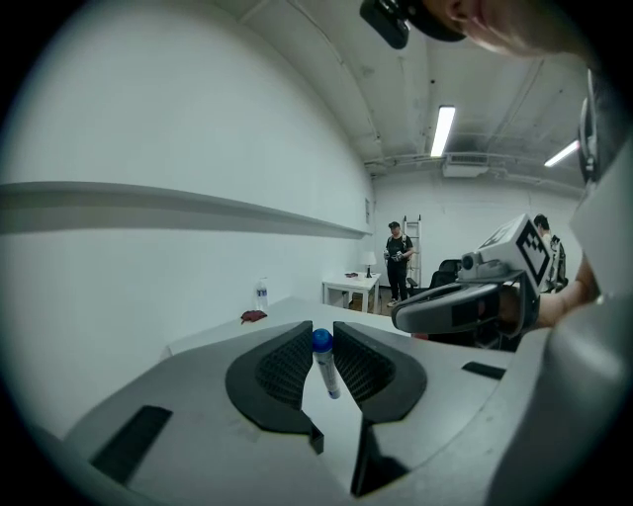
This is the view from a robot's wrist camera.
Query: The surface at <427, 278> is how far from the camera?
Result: It's 2.761m away.
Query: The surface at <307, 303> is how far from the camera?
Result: It's 1.050m away.
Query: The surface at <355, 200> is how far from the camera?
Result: It's 2.094m away.
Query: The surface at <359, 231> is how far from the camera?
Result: It's 2.495m away.
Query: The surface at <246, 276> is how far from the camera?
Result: It's 0.844m away.
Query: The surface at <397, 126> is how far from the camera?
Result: It's 1.654m away.
